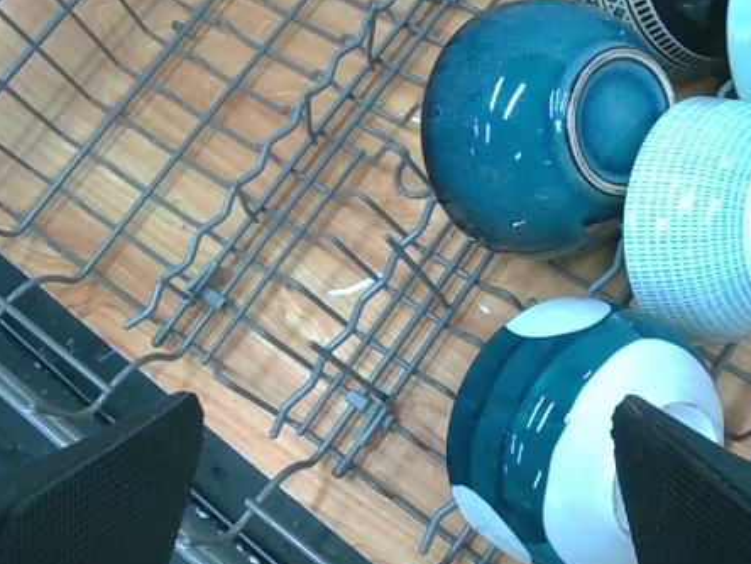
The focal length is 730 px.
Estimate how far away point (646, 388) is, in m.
0.257
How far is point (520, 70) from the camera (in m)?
0.295
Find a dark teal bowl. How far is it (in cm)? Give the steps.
Position in the image: (547, 88)
Endpoints: (483, 244), (588, 5)
Size in pixels = √((588 − 483)² + (244 − 5)²) = 261 px
Physical size ≈ 11.1 cm
Distance from the camera = focal length × physical size ÷ size in pixels = 730 × 11.1 ÷ 261 = 31.0 cm
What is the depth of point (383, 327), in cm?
39.3
